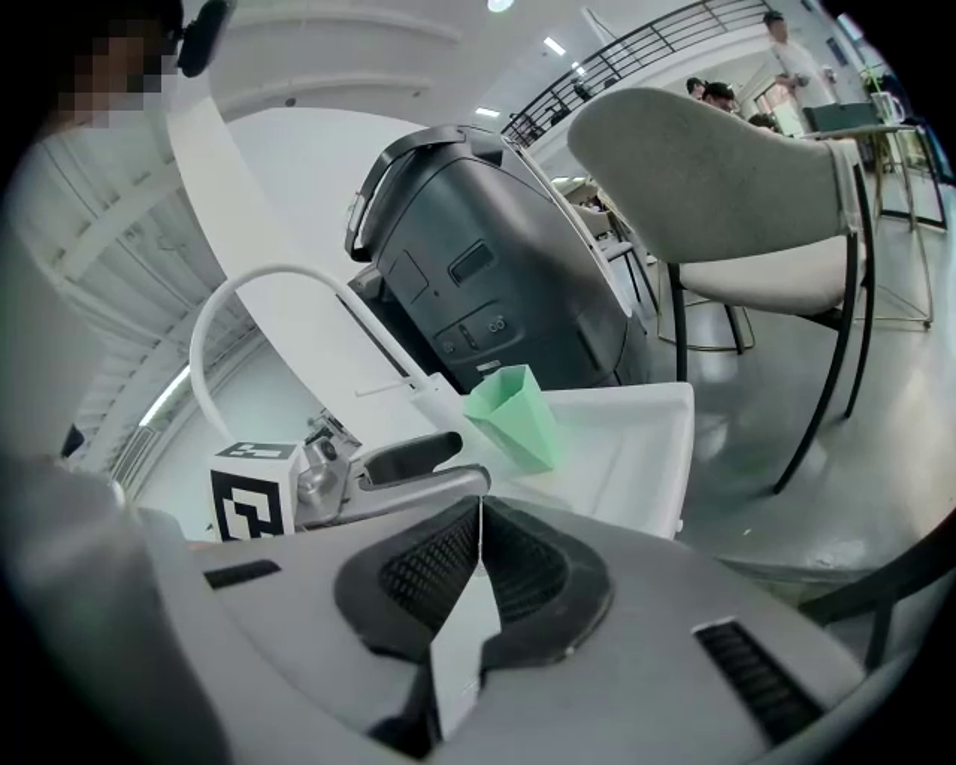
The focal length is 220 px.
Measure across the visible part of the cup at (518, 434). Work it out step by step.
Actual span ~ 10.1 cm
Edges: (490, 376), (537, 471)
Apparent span = sqrt((537 - 490)**2 + (471 - 376)**2) = 106 px
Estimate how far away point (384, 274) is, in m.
0.673
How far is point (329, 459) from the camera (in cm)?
15.4
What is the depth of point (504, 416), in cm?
16.4
